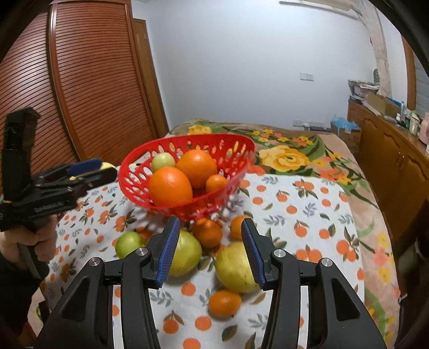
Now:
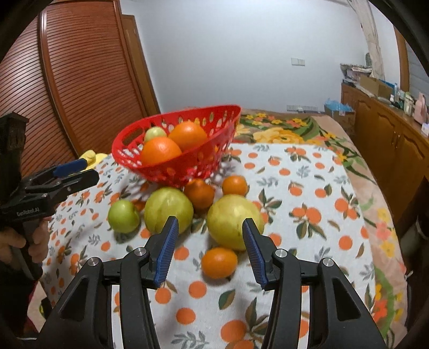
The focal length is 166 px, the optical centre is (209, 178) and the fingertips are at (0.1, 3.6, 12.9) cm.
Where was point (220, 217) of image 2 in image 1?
[229, 267]
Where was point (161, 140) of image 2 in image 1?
[170, 170]
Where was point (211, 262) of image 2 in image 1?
[217, 302]
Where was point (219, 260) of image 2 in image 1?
[225, 301]
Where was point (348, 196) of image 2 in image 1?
[350, 236]
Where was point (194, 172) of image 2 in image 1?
[203, 211]
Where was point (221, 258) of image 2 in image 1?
[227, 300]
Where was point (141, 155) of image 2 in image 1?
[149, 183]
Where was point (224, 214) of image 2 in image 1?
[233, 264]
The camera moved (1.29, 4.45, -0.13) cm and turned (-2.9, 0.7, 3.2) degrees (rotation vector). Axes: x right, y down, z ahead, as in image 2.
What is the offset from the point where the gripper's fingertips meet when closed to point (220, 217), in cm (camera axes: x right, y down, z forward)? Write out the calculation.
Same point in image 1: (229, 267)
Lens distortion: too large to triangulate
Depth by eye ≈ 15.9 cm
Right of the camera ≈ 1.0 cm
Down from the camera ≈ 3.9 cm
Offset = (right, down, depth) − fingertips = (1.0, 3.9, 15.9) − (0.1, 3.6, 12.9) = (0.9, 0.3, 3.0) cm
If I closed now, would that point be between the fingertips? no
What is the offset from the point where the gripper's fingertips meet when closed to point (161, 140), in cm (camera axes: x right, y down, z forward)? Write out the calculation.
Same point in image 1: (170, 170)
Lens distortion: too large to triangulate
Depth by eye ≈ 27.0 cm
Right of the camera ≈ -8.3 cm
Down from the camera ≈ -6.5 cm
Offset = (right, down, depth) − fingertips = (-8.3, -6.5, 27.0) − (0.1, 3.6, 12.9) = (-8.4, -10.1, 14.1) cm
If I closed now, would that point be between the fingertips? no
